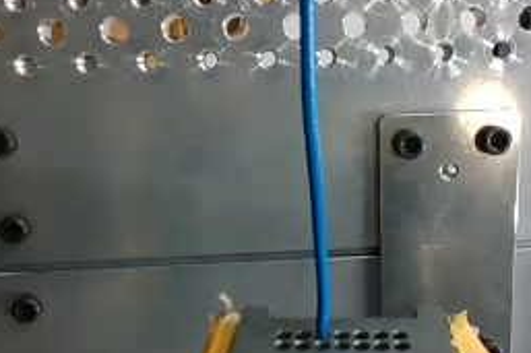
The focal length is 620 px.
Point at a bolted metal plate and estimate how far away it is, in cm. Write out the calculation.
Position in the image: (449, 188)
Endpoints: (383, 229), (515, 229)
Size in pixels = 515 − 383 = 132 px
Physical size ≈ 4.8 cm
Depth = focal length × physical size ÷ size in pixels = 620 × 4.8 ÷ 132 = 22.5 cm
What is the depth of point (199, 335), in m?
0.236
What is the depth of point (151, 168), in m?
0.218
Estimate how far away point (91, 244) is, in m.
0.224
